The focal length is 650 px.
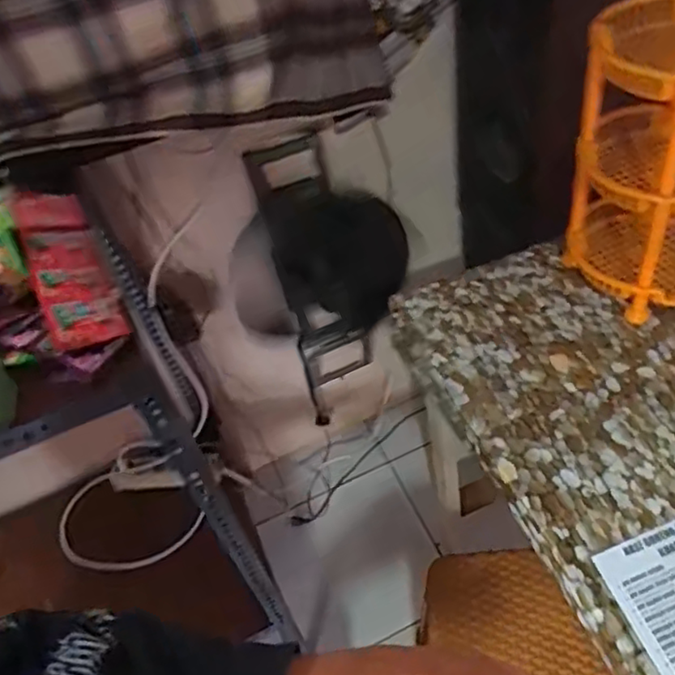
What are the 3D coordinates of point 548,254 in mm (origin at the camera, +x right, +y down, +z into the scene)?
(328, -127, 991)

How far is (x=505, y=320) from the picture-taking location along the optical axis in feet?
3.02

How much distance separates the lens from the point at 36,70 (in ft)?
2.93

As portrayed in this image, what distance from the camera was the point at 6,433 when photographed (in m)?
0.67

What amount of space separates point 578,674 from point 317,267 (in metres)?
0.85

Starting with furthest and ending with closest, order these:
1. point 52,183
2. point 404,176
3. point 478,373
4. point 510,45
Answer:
point 404,176 > point 510,45 > point 52,183 > point 478,373

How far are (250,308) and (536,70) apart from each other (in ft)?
2.22

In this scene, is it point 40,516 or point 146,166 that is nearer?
point 146,166

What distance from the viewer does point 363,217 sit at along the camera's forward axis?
1285 millimetres

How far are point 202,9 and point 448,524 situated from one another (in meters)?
1.21

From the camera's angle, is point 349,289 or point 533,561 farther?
point 349,289

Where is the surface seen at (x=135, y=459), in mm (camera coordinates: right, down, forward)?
(-421, 265, 1436)

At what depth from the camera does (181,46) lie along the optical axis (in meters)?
0.91

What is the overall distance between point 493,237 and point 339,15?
647 millimetres

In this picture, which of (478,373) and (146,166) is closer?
(478,373)

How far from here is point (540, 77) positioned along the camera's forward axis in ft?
3.72

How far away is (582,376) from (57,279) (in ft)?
2.12

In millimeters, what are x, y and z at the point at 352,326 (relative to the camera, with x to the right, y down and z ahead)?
(40, -21, 1485)

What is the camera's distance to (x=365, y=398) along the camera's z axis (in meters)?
1.81

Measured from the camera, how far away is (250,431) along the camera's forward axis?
145.3 cm

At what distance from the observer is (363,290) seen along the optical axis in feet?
4.46

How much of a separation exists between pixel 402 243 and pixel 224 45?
52.1 cm

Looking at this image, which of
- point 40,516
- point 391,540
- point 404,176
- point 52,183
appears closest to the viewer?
point 52,183
